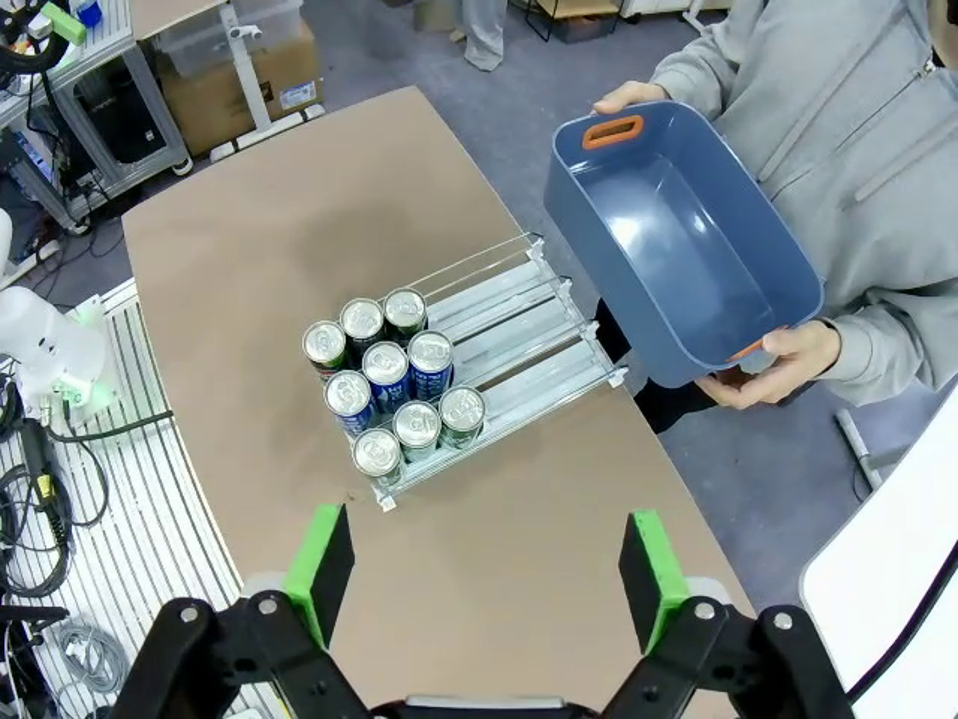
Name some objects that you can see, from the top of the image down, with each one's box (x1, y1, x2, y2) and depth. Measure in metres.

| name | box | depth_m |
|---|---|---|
| clear plastic storage box | [157, 0, 304, 76] | 1.415 |
| cardboard box | [159, 22, 322, 156] | 1.657 |
| coiled gray cable | [55, 623, 130, 706] | 0.657 |

